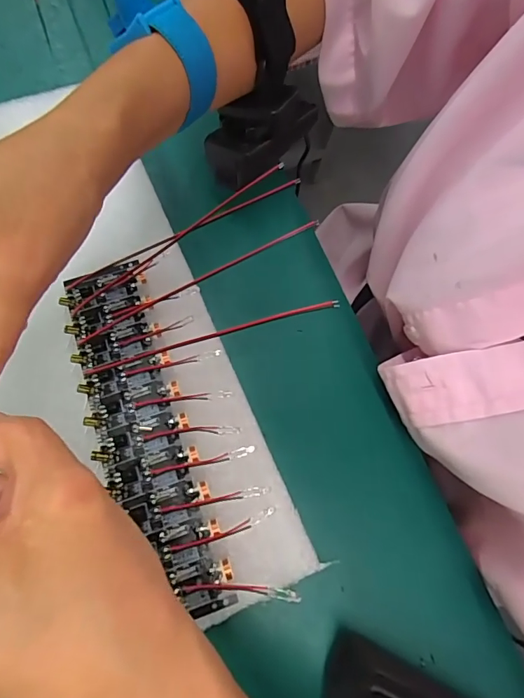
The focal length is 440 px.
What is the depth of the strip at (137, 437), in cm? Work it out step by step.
Edges: (103, 270), (198, 620)
True span ≈ 17.2 cm
Span in pixels = √((198 - 103)² + (620 - 270)²) = 363 px
Distance from the camera = focal length × true span / span in pixels = 440 × 17.2 / 363 = 20.8 cm
